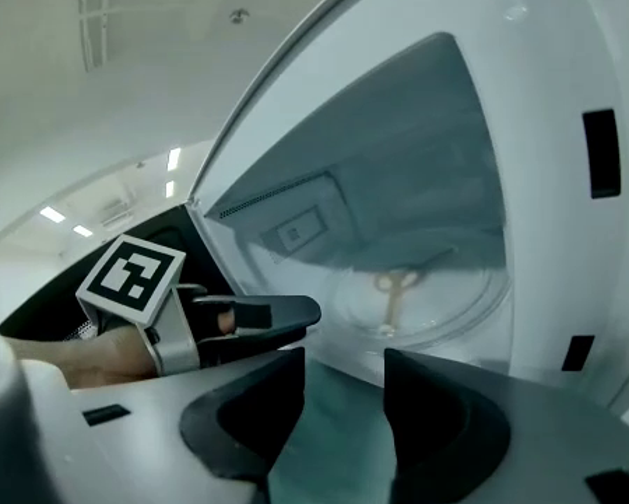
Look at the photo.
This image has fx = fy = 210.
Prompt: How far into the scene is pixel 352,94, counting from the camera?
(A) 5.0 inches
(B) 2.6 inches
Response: B

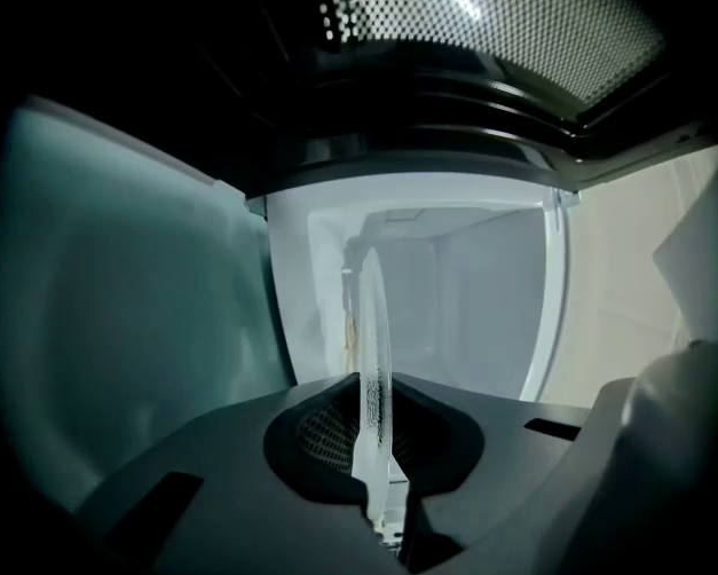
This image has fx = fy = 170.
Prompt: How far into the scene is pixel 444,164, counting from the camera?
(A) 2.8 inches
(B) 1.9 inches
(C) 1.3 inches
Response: A

